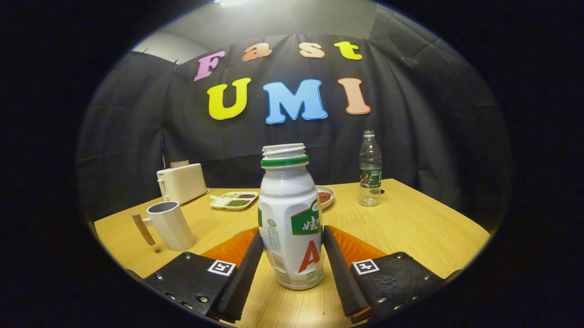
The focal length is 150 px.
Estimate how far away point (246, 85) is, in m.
0.703
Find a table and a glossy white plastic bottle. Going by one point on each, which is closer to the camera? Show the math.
Table: pixel (410, 227), depth: about 21.2 cm
Glossy white plastic bottle: pixel (292, 222), depth: about 10.0 cm
Depths: 10.0 < 21.2
Answer: glossy white plastic bottle
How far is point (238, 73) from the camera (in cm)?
68.8
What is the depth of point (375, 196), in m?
0.350
